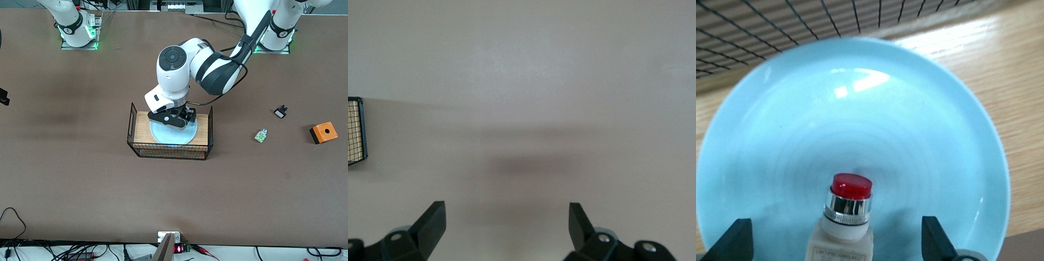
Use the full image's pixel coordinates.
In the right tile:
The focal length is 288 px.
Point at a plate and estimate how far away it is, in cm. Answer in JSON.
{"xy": [914, 127], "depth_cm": 18.7}
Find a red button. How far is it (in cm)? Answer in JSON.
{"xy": [851, 187], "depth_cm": 16.5}
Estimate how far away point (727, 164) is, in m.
0.182
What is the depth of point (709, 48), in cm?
15.0
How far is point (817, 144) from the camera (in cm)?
18.8
